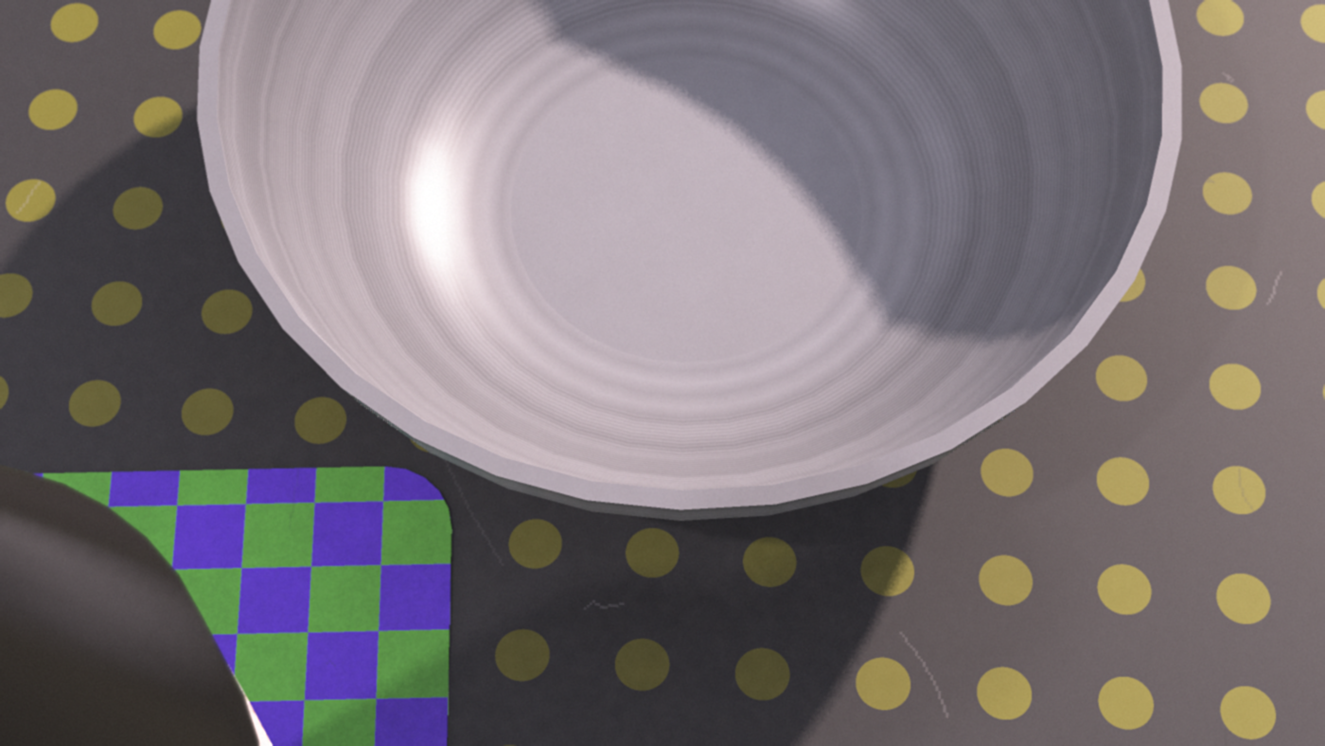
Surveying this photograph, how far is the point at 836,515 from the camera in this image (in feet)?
1.191

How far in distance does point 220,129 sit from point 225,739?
157mm

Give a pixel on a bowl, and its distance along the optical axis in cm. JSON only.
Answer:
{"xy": [691, 223], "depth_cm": 38.3}

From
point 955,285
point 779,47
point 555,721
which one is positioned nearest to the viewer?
point 555,721

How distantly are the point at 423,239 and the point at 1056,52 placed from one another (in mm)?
113

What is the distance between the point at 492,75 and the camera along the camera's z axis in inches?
15.52

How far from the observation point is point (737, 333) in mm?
374

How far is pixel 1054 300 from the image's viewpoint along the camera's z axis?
348mm

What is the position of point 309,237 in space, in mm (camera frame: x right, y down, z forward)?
(-58, -22, 356)

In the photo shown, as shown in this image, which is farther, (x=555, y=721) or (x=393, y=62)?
(x=393, y=62)

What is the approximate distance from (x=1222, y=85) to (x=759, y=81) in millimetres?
86

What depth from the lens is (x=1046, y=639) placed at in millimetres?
353

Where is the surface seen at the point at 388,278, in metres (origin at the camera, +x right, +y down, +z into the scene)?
(-0.046, -0.016, 0.366)

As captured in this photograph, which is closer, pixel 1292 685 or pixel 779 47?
pixel 1292 685

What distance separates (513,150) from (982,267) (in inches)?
3.39

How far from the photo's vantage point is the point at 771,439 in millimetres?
356

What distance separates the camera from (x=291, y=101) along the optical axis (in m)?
0.365

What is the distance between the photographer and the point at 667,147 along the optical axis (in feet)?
1.281
